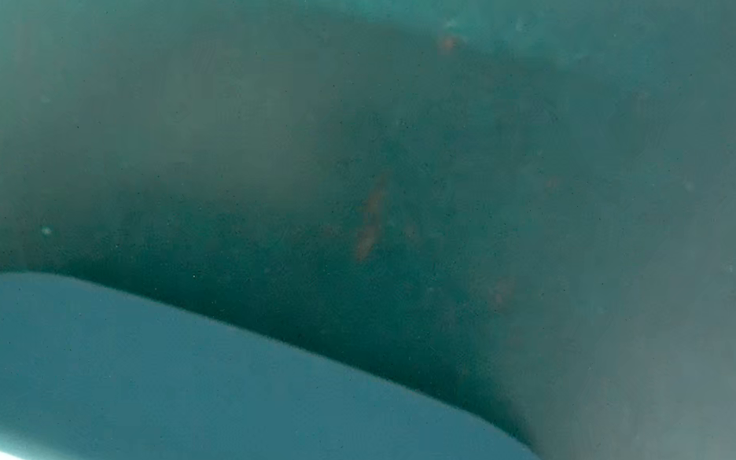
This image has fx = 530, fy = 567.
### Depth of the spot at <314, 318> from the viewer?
10.4 centimetres

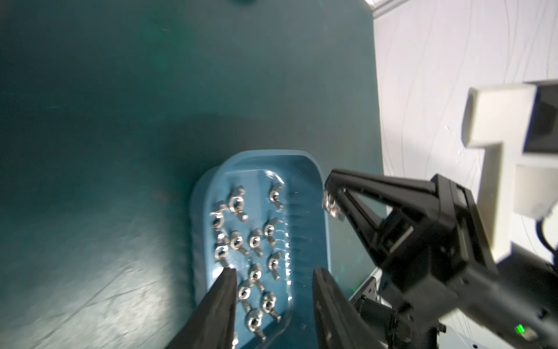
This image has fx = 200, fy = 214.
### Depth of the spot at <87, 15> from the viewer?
14.7 centimetres

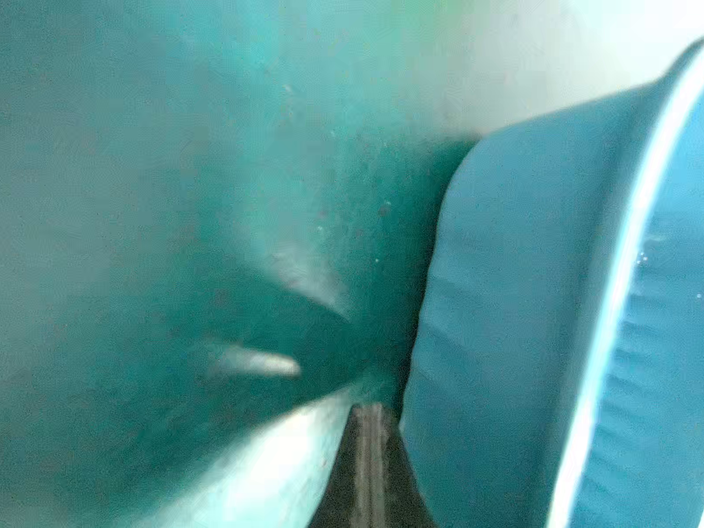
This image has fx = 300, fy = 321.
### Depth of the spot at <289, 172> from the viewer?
8.2 centimetres

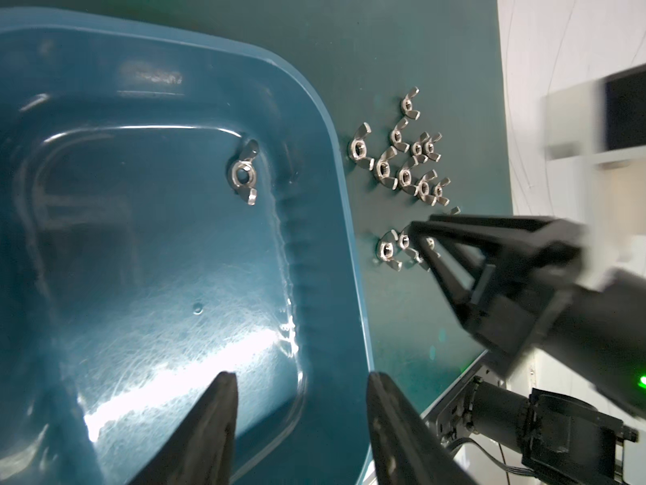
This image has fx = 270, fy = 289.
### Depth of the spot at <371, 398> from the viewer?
9.3 centimetres

